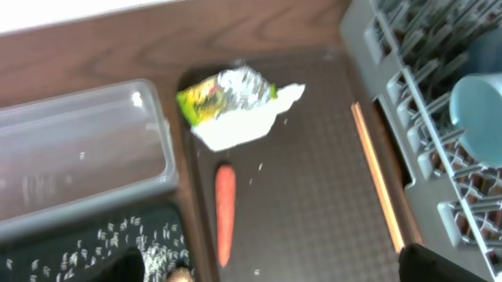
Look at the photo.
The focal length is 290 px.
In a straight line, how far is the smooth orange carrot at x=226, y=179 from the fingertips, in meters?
About 0.311 meters

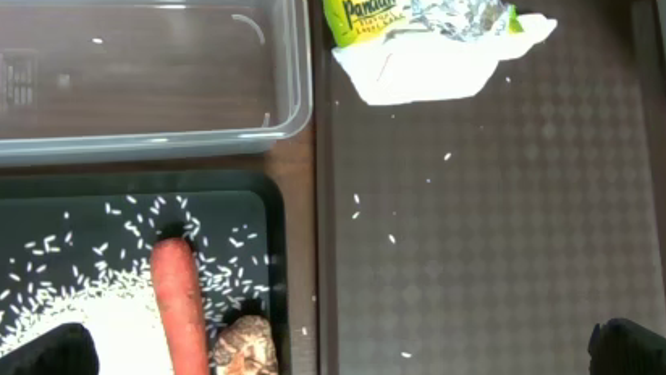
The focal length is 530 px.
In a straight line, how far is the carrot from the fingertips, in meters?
About 0.260 meters

